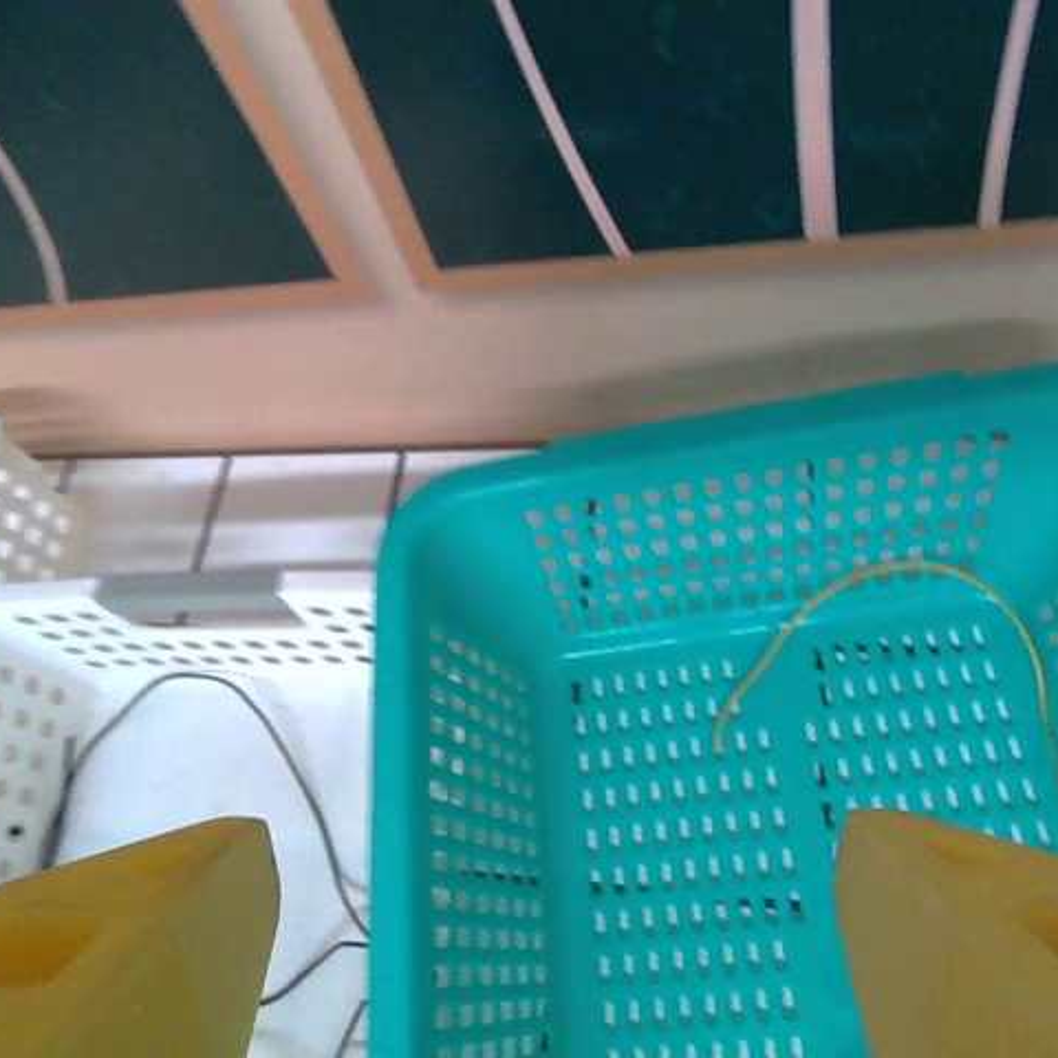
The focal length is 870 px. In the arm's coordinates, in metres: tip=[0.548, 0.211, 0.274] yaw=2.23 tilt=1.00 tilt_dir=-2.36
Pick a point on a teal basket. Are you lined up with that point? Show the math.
Teal basket: pixel (470, 750)
Spot straight below the gripper: (690, 987)
Offset right in the picture ≈ -0.065 m
Offset up in the picture ≈ 0.072 m
Picture right, in the arm's axes = (cos(yaw), sin(yaw)) = (cos(2.23), sin(2.23)) = (-0.612, 0.790)
Picture up, in the arm's axes = (-sin(yaw), cos(yaw)) = (-0.790, -0.612)
Move = offset right * picture right + offset up * picture up = -0.065 * (-0.612, 0.790) + 0.072 * (-0.790, -0.612) = (-0.017, -0.095) m
Goal = tip + move = (0.548, 0.211) + (-0.017, -0.095) = (0.531, 0.116) m
Length of the move = sqrt((-0.017)^2 + (-0.095)^2) = 0.097 m
Lined up (within 0.02 m)? 0.097 >= 0.02, so no
